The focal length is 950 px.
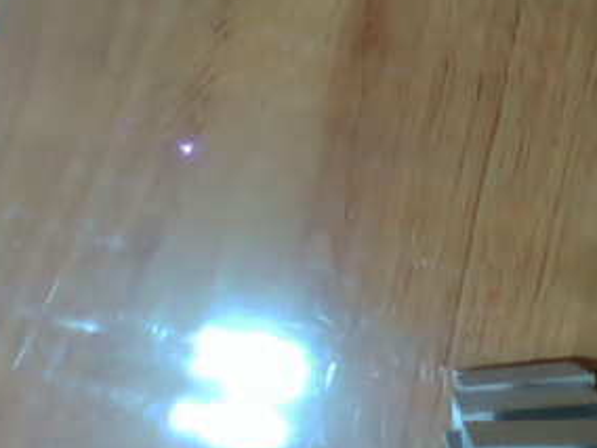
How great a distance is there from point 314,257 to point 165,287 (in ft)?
0.235

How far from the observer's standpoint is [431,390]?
442mm

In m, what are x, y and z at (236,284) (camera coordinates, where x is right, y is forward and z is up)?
(-0.029, 0.458, -0.029)

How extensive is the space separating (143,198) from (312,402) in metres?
0.126

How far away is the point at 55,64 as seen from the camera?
480mm

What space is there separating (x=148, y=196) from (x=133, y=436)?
0.371 ft

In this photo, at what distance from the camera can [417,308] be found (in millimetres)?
448

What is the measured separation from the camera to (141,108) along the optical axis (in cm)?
47.3

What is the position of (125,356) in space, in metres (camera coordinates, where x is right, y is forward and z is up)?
(-0.081, 0.459, -0.063)

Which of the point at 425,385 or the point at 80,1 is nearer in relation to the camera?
the point at 425,385

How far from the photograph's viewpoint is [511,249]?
44.6 cm

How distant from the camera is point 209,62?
18.61 inches

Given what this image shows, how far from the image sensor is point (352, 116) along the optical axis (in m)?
0.462

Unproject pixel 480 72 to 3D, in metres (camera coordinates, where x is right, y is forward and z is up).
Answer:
(0.088, 0.458, 0.074)

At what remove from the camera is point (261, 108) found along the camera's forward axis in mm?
467

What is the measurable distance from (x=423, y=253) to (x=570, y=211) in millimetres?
74

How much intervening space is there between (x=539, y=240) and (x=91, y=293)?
8.41 inches

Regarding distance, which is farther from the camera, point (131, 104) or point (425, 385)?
point (131, 104)

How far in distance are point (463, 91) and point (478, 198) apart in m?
0.053

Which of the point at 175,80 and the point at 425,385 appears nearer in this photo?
the point at 425,385

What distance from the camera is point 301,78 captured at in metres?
0.467
